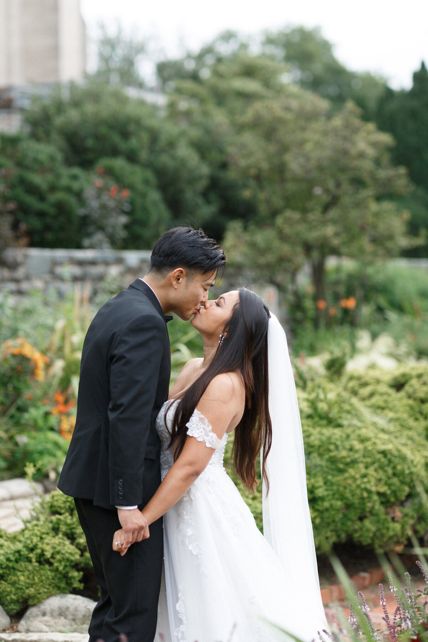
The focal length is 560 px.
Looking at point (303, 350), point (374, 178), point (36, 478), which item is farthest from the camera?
point (374, 178)

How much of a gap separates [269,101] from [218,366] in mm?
8862

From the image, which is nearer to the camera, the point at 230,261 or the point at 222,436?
the point at 222,436

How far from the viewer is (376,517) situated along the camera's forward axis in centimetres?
347

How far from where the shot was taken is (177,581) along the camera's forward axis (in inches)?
88.4

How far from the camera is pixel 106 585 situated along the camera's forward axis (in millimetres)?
2221

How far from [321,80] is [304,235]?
76.5 ft

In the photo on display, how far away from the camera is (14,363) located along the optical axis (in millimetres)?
4867

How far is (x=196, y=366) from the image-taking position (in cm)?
262

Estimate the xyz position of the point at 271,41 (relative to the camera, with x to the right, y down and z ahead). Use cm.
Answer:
(319, -1538, 3091)

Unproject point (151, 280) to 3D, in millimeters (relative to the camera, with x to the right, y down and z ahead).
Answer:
(-251, -161, 2252)

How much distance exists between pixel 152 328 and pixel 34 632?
1.78 m

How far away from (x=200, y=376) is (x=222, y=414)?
20cm

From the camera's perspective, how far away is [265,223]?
10523 millimetres

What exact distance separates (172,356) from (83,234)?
4795 mm

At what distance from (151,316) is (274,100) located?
1107 centimetres

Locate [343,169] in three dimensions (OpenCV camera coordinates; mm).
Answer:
(2171, -2548, 9430)

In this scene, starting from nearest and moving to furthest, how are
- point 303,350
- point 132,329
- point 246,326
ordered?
point 132,329 < point 246,326 < point 303,350

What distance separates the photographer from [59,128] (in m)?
11.5

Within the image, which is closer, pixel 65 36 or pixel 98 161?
pixel 98 161

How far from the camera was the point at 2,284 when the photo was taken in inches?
303

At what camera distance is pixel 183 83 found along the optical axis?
2028cm

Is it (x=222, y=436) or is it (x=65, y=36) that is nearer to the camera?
(x=222, y=436)
